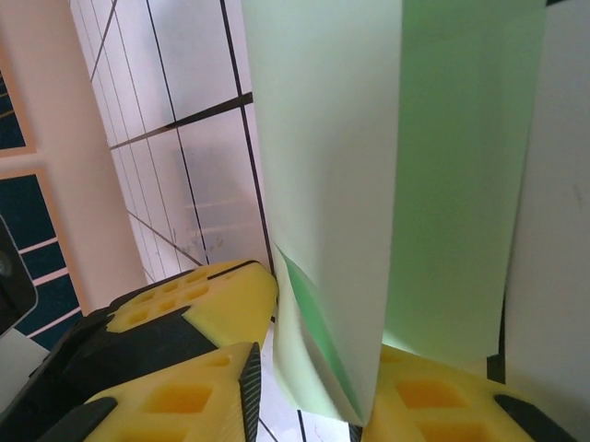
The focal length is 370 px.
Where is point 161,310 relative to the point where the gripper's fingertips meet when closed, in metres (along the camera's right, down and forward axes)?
(-0.052, -0.002, 0.045)

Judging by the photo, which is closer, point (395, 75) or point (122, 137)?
point (395, 75)

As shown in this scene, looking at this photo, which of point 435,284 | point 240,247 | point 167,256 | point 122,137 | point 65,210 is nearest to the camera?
point 435,284

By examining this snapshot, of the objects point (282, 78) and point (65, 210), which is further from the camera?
point (65, 210)

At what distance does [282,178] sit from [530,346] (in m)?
0.071

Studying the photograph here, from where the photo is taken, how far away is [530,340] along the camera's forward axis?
6.8 centimetres

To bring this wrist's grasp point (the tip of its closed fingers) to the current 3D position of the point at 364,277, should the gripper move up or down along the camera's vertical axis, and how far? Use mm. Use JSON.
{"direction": "up", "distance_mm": 25}

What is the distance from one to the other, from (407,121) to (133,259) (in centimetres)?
65.4

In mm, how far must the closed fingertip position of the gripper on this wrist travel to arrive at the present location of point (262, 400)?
159

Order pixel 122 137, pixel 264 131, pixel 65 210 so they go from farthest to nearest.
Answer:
pixel 65 210
pixel 122 137
pixel 264 131

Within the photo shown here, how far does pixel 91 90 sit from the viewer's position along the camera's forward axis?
57.2 centimetres

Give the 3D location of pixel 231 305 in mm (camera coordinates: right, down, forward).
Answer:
(-23, 30, 134)

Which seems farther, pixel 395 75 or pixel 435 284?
pixel 435 284

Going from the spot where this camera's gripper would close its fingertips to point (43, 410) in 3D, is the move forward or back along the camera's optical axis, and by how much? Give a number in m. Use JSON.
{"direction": "forward", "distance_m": 0.021}

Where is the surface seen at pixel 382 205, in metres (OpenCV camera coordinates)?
(0.015, -0.003, 0.063)

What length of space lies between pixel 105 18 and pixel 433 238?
36.8 centimetres

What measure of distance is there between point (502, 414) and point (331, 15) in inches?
3.07

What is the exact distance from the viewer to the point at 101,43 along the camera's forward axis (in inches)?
14.87

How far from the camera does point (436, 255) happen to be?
8.2 centimetres

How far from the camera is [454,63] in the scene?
0.066 metres

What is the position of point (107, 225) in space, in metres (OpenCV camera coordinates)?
(-0.320, 0.000, 0.619)

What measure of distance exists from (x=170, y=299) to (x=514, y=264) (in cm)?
11.9

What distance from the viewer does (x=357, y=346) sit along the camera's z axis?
3.24 inches

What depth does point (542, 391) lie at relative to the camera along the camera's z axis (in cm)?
6.9

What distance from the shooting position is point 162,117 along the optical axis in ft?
0.816

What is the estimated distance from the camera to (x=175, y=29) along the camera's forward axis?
0.594 ft

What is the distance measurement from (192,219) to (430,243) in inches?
7.95
